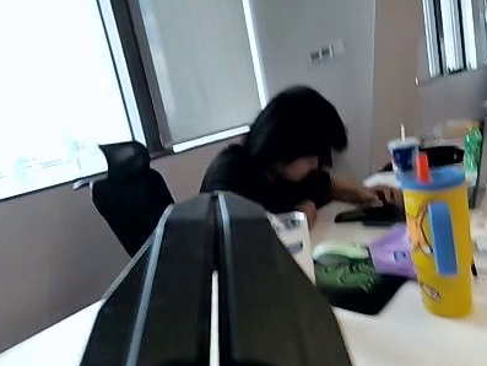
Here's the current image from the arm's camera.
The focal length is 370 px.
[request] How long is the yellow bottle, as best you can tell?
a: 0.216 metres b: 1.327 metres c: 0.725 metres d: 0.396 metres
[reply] a: 0.216 metres
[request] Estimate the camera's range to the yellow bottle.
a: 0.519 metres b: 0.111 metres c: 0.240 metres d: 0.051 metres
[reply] a: 0.519 metres
